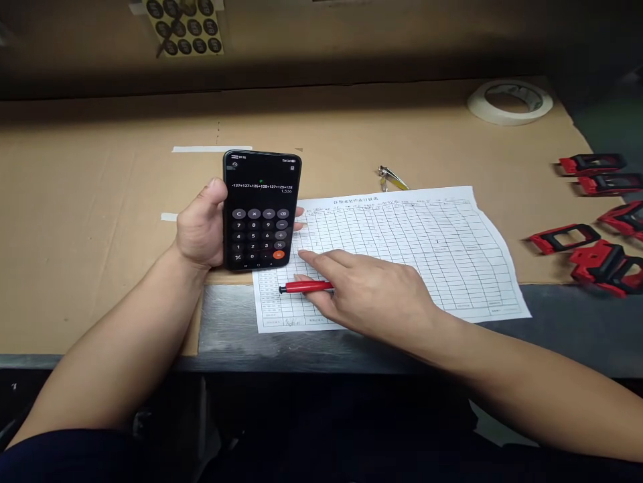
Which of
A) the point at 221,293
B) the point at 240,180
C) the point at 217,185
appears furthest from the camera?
the point at 221,293

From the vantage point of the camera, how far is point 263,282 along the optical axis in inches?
9.95

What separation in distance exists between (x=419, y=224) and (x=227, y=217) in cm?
23.5

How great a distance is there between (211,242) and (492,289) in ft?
1.020

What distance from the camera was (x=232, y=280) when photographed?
0.250 m

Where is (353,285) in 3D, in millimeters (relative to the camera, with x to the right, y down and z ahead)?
(24, 48, 190)

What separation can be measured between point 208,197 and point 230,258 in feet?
0.323

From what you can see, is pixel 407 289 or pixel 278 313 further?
pixel 278 313

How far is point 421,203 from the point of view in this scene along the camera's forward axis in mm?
317

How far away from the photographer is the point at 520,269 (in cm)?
33.5

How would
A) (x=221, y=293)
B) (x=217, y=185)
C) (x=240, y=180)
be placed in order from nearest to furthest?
(x=217, y=185) → (x=240, y=180) → (x=221, y=293)

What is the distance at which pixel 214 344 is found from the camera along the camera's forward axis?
0.739 feet

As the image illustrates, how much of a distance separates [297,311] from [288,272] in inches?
2.34

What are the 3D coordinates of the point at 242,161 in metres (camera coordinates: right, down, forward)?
(-0.072, -0.098, 0.181)

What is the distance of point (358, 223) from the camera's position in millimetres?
294

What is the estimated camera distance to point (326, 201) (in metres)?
0.300

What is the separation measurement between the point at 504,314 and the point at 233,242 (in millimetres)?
311

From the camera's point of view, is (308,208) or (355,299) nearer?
(355,299)

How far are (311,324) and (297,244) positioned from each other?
0.125 meters

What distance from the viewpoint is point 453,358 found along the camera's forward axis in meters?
0.199

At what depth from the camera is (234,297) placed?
243 millimetres

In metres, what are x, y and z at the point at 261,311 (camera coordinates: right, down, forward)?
(-0.070, 0.110, 0.245)

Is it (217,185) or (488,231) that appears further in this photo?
(488,231)
